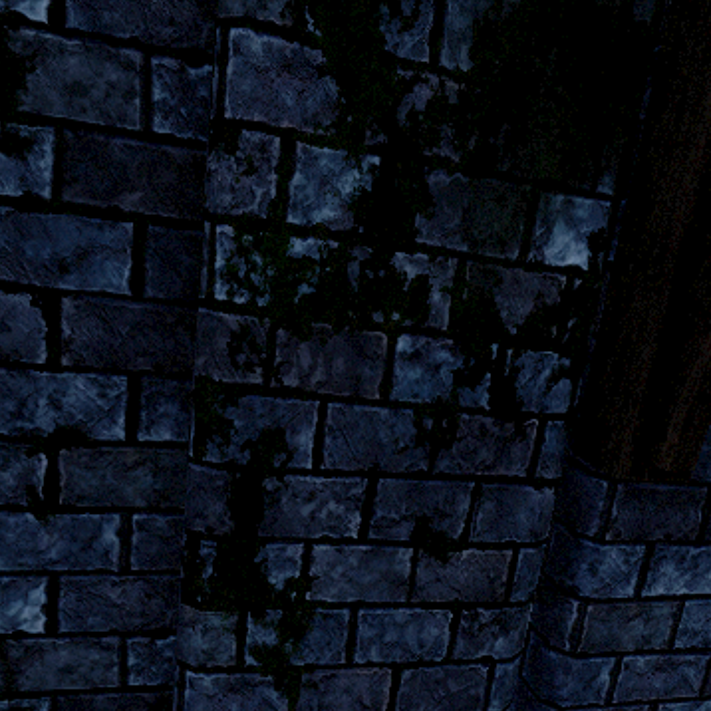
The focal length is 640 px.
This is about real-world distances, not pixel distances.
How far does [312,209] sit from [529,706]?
1640mm

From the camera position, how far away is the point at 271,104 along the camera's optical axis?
136 centimetres

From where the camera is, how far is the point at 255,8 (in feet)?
4.34

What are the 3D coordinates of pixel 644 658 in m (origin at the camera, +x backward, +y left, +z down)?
(-1.89, -0.89, 0.94)

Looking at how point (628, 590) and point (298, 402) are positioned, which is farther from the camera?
point (628, 590)

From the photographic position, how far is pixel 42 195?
1542 mm

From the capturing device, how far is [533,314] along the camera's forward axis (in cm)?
159

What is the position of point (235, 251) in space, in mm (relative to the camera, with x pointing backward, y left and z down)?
(-1390, 259, -216)

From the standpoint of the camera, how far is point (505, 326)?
1.58 m

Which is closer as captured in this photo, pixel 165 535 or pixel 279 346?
pixel 279 346

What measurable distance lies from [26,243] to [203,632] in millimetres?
1043

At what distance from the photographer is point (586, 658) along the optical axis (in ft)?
6.03

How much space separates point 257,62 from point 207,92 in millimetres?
304

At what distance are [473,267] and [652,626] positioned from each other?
1.26 m

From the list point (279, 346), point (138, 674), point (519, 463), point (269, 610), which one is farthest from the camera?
point (138, 674)

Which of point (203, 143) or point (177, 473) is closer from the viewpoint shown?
point (203, 143)

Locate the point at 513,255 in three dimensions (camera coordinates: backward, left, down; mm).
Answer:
(-1548, -374, -230)

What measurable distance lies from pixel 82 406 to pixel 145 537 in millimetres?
411

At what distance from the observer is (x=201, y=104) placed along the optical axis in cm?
160

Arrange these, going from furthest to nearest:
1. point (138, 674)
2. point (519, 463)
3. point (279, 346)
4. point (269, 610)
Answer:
1. point (138, 674)
2. point (519, 463)
3. point (269, 610)
4. point (279, 346)

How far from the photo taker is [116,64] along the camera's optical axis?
60.5 inches

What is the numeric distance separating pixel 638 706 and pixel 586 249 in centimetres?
145

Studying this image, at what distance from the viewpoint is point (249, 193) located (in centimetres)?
138
